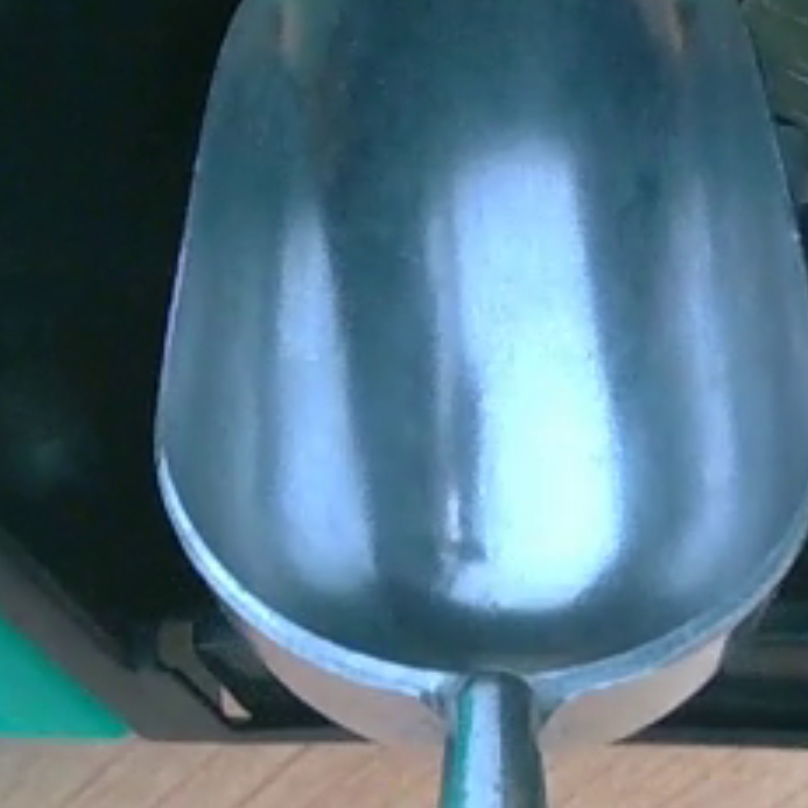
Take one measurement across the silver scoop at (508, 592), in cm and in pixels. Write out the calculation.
True size ≈ 4.4 cm
Edge pixels: (215, 592), (767, 592)
Size in the image = 767 - 215 = 552 px
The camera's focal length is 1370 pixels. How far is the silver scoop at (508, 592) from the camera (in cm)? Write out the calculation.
Distance = focal length · true size / size in the image = 1370 · 4.4 / 552 = 10.9 cm
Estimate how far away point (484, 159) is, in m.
0.125
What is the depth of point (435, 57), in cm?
12.9
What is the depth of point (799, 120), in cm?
17.4
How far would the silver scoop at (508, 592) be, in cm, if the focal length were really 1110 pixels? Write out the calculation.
Distance = focal length · true size / size in the image = 1110 · 4.4 / 552 = 8.8 cm
